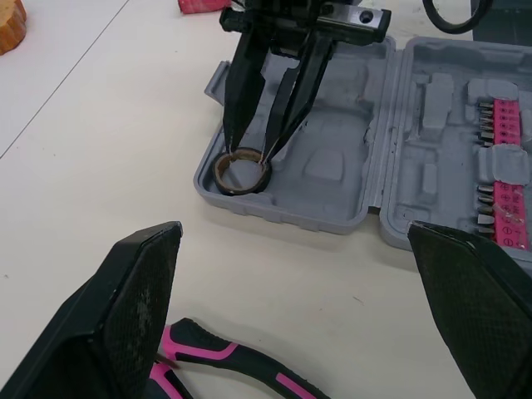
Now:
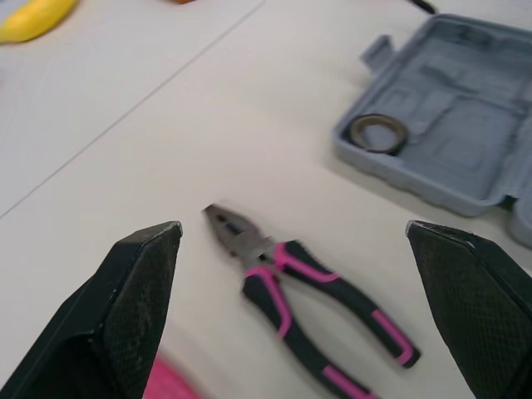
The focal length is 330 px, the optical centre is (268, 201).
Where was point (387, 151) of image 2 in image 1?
[255, 188]
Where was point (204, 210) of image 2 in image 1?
hidden
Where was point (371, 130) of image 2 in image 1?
[234, 166]
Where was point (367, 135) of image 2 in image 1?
[232, 173]
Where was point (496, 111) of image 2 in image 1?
[346, 116]
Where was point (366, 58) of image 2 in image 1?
[210, 92]
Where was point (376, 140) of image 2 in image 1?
[242, 178]
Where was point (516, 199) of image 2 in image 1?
[379, 209]
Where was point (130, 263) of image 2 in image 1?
on the gripper
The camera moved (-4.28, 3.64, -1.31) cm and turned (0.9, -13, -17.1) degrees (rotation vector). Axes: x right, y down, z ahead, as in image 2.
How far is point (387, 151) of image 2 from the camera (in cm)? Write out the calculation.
Same point in image 1: (255, 188)
Lens distortion: small
Without the rotation = (255, 188) rotated by (-0.9, 13, 17.1) degrees = (333, 201)
Parallax in x = 333 − 387 = -54 px
Pixels from centre = 333 − 268 = 65 px
Depth = (focal length × move right − pixels from centre × move ahead) ÷ parallax = (330 × (-4.28) − 65 × (-1.31)) ÷ (-54) = (-1412.4 − (-85.15)) ÷ (-54) = -1327.25 ÷ (-54) = 24.6 cm
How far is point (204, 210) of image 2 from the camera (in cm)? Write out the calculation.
Same point in image 1: hidden, so can't triangulate
Depth ≈ 24.3 cm
